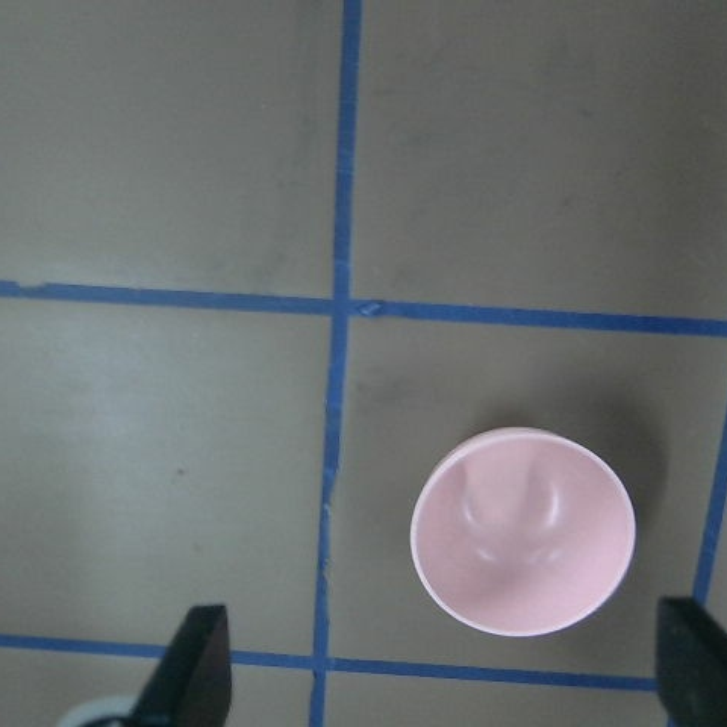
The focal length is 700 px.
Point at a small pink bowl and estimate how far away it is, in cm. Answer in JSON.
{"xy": [523, 529], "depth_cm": 43.2}
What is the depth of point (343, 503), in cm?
43.5
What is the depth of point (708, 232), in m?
0.391
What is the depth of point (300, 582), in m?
0.449
